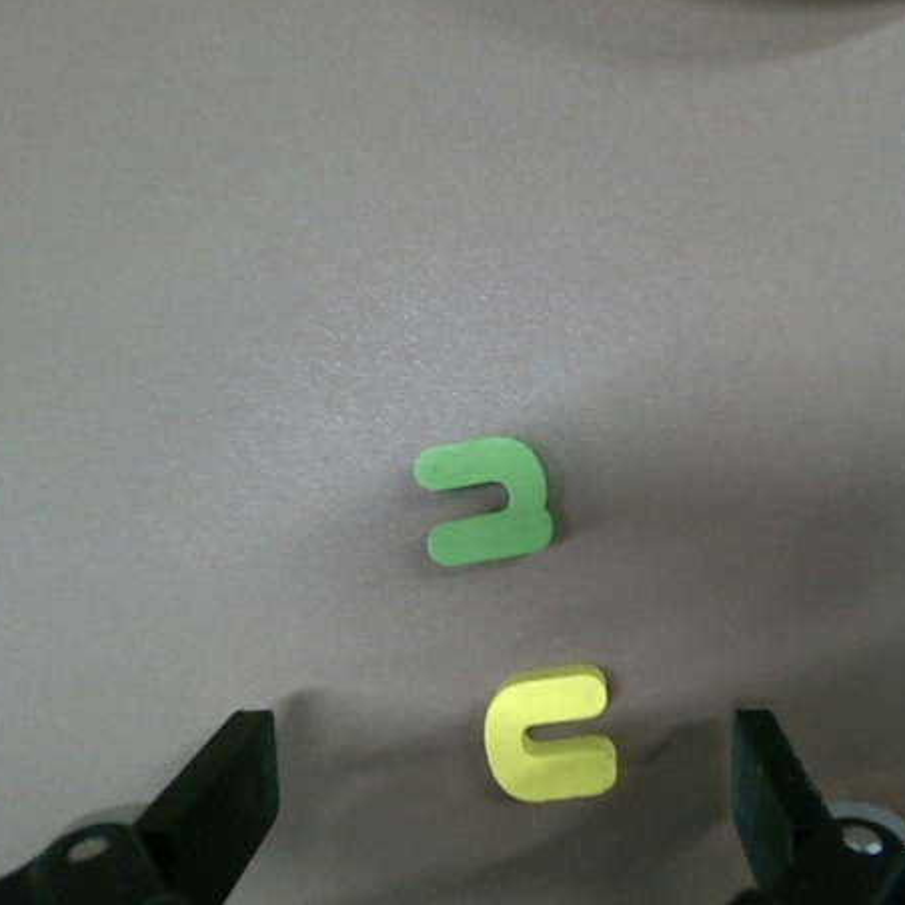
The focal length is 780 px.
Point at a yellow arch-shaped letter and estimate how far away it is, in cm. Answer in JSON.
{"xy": [533, 769], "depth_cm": 14.7}
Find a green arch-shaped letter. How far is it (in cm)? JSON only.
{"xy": [511, 533], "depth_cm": 14.9}
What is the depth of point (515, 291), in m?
0.16
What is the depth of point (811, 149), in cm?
15.5
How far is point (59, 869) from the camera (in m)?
0.10
